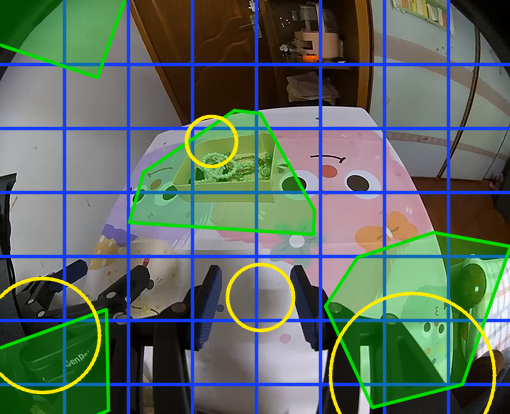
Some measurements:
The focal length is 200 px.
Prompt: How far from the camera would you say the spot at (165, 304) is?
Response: approx. 24.2 cm

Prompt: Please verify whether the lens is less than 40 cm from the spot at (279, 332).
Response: yes

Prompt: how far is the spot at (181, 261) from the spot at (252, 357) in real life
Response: approx. 17.3 cm

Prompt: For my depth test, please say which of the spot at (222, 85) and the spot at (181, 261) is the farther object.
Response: the spot at (222, 85)

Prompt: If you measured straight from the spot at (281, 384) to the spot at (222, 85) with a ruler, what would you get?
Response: approx. 163.6 cm

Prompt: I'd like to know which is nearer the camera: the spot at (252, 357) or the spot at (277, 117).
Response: the spot at (252, 357)

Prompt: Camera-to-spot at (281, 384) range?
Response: approx. 16.0 cm

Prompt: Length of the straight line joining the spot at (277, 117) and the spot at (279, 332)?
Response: approx. 47.1 cm

